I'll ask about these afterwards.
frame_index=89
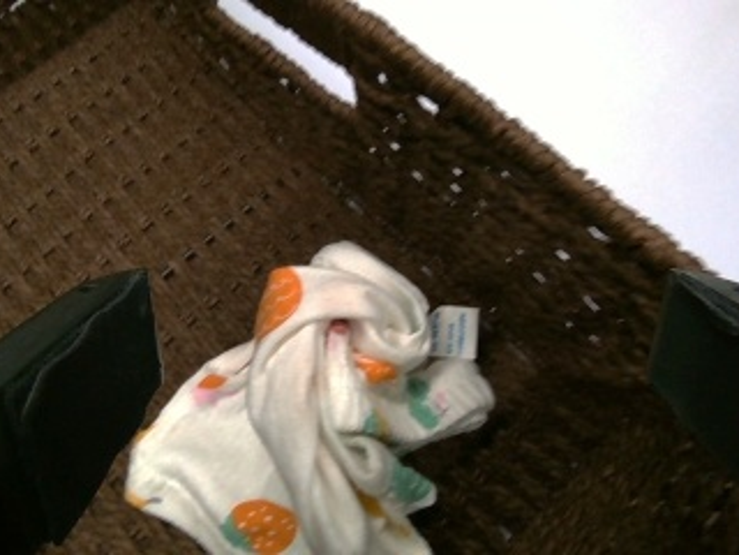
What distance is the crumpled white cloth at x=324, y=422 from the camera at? It's 14.1 cm away.
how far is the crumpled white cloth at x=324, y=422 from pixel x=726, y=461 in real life Looks like 9.5 cm.
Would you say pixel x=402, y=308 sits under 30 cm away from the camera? yes
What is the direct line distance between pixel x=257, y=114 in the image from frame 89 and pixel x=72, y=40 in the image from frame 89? Around 12.0 cm, point to point.
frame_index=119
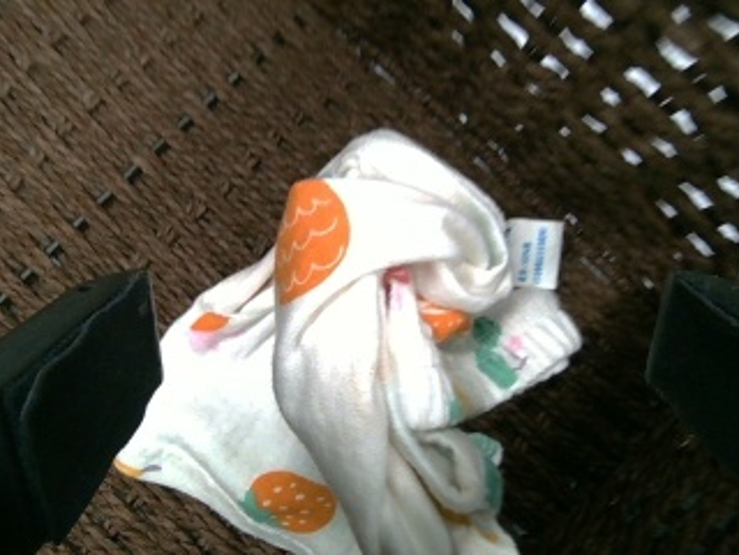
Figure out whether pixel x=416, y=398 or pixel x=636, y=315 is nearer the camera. It's pixel x=416, y=398.
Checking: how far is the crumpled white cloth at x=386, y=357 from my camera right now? Its depth is about 9.8 cm.
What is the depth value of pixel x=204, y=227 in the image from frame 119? It's about 17.2 cm away.
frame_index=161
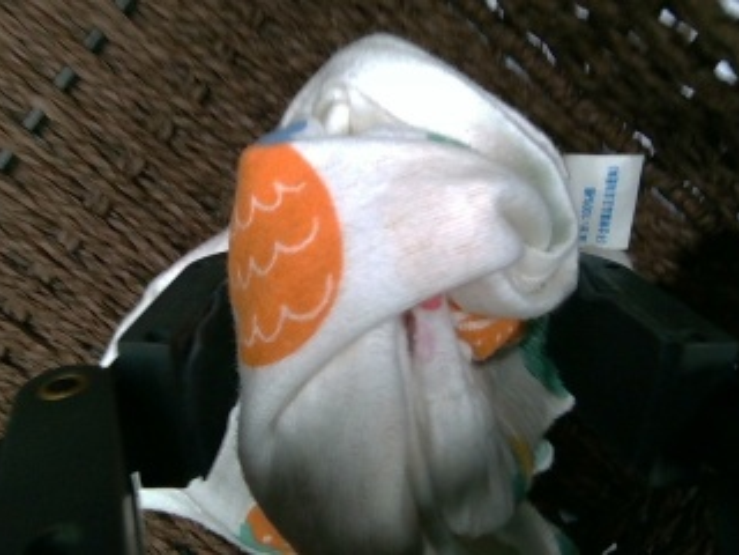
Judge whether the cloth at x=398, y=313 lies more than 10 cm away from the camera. no
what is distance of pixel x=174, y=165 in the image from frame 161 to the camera About 12.7 cm from the camera.
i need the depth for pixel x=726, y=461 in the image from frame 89 Pixel x=726, y=461 in the image from frame 89 sits about 7.4 cm away.
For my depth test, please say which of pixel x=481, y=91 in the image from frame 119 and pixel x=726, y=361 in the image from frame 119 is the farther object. I think pixel x=481, y=91 in the image from frame 119.
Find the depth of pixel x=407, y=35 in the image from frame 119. It's about 14.8 cm away.
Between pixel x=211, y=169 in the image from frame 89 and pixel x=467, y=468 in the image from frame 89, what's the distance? Best guess: 18.4 cm.
